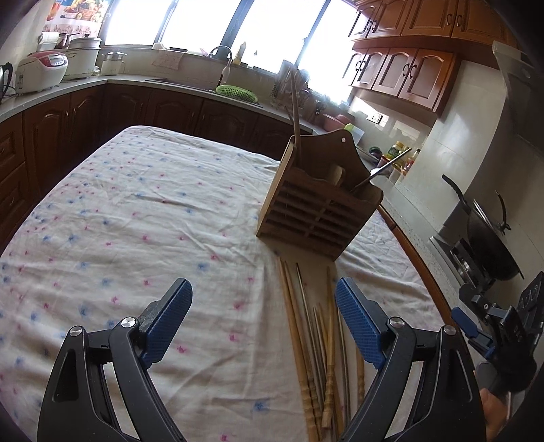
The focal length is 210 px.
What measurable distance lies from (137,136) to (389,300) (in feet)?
2.094

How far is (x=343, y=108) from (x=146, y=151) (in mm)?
1866

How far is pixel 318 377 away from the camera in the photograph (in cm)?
16.4

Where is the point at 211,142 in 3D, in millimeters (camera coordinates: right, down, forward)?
(-133, -213, 516)

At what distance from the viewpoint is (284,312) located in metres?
0.219

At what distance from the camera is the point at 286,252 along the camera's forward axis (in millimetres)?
300

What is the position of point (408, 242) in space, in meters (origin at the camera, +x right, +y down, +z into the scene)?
(0.419, 0.054, 0.490)

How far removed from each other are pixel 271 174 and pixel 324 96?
4.632 feet

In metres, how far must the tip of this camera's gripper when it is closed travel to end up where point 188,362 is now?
0.103

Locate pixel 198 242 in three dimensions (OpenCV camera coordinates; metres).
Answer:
(-0.078, 0.024, 0.251)

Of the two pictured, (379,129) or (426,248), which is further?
(379,129)

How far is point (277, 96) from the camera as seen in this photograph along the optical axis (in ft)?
4.537

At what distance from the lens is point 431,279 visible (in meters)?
0.388

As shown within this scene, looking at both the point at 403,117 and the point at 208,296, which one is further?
the point at 403,117

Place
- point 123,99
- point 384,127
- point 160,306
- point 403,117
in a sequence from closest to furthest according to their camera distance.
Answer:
point 160,306
point 123,99
point 403,117
point 384,127

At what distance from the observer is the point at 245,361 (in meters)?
0.160

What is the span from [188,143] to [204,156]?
7.4cm

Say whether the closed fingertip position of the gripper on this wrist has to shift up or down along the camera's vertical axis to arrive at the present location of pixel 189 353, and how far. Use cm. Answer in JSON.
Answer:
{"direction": "down", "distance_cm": 7.6}

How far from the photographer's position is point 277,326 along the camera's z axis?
7.92 inches

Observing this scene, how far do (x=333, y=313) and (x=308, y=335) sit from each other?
50 millimetres

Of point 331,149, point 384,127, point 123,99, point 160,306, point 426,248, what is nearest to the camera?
point 160,306

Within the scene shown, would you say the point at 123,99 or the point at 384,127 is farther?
the point at 384,127

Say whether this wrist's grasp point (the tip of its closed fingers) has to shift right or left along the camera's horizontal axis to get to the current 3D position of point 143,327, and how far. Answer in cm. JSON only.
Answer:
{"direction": "left", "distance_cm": 4.7}

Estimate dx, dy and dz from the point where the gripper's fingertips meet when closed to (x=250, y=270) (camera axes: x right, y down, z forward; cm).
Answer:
(-1.3, 2.2, 11.9)

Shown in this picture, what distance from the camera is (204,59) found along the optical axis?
1.249 m

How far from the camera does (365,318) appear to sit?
0.250 feet

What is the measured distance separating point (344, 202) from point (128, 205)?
29.4cm
